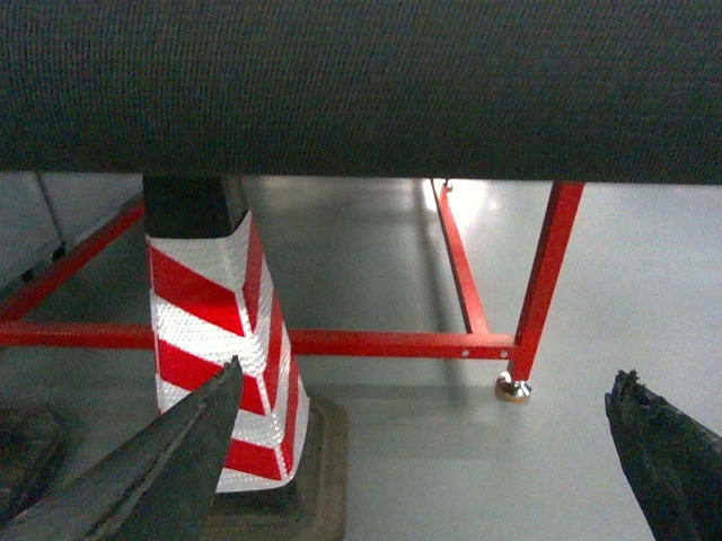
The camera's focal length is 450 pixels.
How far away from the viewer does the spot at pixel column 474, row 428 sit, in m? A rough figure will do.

0.92 metres

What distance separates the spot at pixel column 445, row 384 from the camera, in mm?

1015 millimetres

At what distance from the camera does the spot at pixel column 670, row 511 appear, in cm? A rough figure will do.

8 centimetres

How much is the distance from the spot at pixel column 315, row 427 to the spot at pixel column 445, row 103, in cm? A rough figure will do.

82 centimetres

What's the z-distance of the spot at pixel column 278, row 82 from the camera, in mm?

117 millimetres

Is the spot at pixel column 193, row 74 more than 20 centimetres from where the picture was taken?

nope

